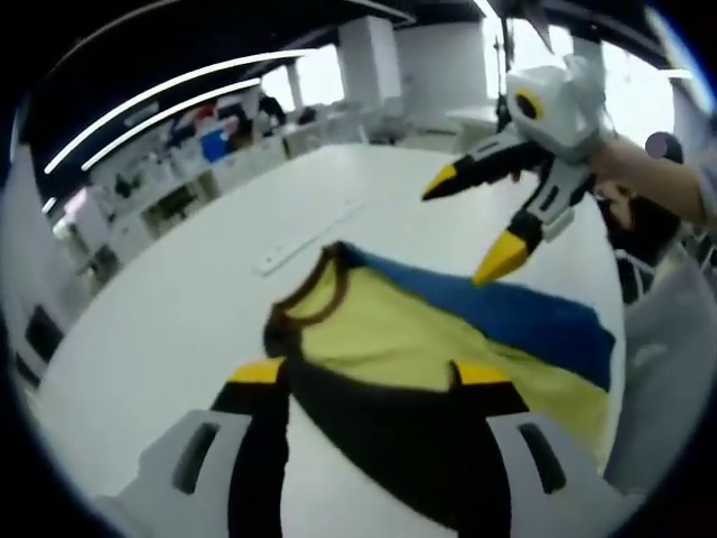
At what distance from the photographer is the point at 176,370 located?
9.73 inches

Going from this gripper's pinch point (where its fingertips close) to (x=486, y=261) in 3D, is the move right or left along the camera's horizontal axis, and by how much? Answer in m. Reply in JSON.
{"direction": "right", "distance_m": 0.088}

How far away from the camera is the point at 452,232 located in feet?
1.35

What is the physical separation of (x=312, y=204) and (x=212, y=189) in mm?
2049

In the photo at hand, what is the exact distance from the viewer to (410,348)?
25.2 centimetres

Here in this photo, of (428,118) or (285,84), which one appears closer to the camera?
(428,118)

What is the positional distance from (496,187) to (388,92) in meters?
4.26

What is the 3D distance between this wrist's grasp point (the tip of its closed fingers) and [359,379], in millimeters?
127

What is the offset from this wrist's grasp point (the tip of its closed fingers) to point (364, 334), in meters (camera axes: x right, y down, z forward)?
(0.000, 0.034, 0.149)

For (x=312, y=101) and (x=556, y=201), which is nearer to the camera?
(x=556, y=201)

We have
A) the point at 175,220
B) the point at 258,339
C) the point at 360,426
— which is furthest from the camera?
the point at 175,220

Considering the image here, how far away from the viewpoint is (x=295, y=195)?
640 mm

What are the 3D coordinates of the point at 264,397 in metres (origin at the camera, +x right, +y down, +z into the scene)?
(-0.038, 0.050, 0.073)

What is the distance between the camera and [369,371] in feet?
0.78

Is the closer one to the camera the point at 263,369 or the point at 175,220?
the point at 263,369

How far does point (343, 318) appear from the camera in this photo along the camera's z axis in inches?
11.64

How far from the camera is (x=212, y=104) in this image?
454.7cm

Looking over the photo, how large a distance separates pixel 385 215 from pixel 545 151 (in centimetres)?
35.3

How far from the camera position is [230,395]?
2.82 inches

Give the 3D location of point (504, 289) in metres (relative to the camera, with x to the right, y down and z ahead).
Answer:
(0.179, 0.034, 0.271)

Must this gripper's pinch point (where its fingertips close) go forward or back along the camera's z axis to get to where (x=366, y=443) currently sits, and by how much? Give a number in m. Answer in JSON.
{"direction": "forward", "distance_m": 0.047}

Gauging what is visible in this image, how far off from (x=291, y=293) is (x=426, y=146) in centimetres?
383.1

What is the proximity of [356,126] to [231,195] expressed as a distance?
1988mm

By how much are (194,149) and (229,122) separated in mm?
3949

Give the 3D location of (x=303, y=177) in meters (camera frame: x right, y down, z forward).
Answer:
(-0.217, -0.292, 0.758)

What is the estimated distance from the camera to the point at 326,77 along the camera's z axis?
4.47 m

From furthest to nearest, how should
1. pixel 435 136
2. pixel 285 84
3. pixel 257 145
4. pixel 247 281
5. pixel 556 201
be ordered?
1. pixel 285 84
2. pixel 435 136
3. pixel 257 145
4. pixel 247 281
5. pixel 556 201
